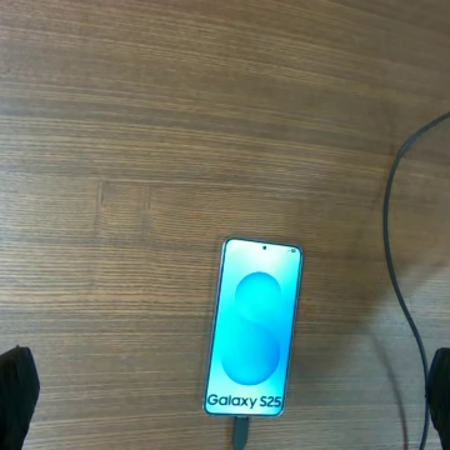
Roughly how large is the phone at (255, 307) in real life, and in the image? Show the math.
True size ≈ 14.4 cm
Edges: (242, 415), (264, 243)
Size in the image = sqrt((264 - 242)^2 + (415 - 243)^2) = 173 px
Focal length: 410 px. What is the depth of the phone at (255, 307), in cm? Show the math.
Distance = focal length * true size / size in the image = 410 * 14.4 / 173 = 34.1 cm
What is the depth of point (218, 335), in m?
0.334
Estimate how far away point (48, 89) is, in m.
0.310
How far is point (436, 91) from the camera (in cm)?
40.5
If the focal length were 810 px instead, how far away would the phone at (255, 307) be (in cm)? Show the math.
Distance = focal length * true size / size in the image = 810 * 14.4 / 173 = 67.4 cm
